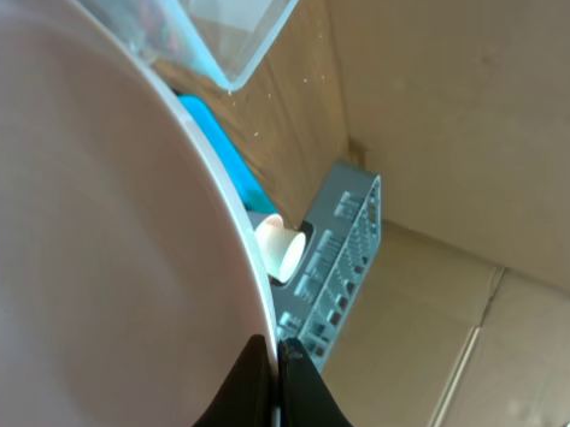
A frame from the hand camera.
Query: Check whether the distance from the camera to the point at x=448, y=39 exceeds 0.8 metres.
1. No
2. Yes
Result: 1. No
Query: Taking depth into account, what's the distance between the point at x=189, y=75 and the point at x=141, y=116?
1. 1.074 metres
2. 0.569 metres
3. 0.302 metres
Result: 3. 0.302 metres
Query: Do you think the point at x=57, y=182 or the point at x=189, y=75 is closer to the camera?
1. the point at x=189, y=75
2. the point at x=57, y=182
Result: 2. the point at x=57, y=182
